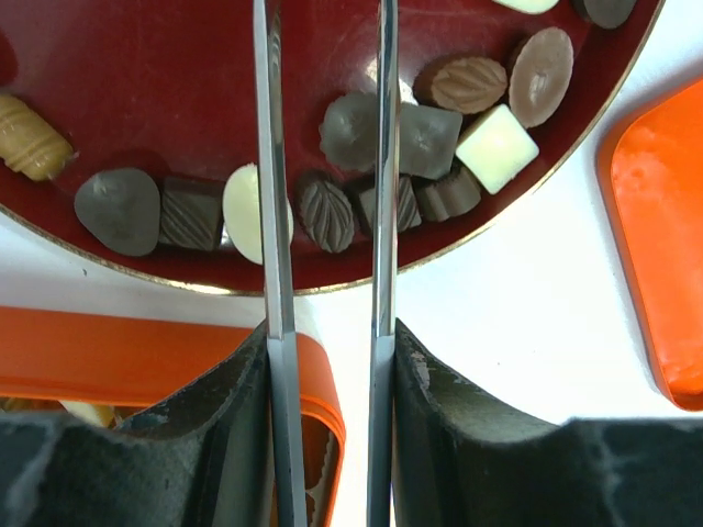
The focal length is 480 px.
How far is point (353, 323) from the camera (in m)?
0.236
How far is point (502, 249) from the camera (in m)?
0.233
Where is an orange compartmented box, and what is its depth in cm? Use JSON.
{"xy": [699, 156], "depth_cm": 22.6}
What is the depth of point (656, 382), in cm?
27.6
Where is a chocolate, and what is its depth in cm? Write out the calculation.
Position in the image: (543, 59)
Edges: (511, 73), (569, 81)
Apparent size = √((569 − 511)² + (81 − 73)²) = 59 px
Real size ≈ 2.4 cm
Depth = focal length × real size / apparent size = 480 × 2.4 / 59 = 19.5 cm
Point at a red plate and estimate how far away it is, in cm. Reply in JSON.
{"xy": [132, 70], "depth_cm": 18.1}
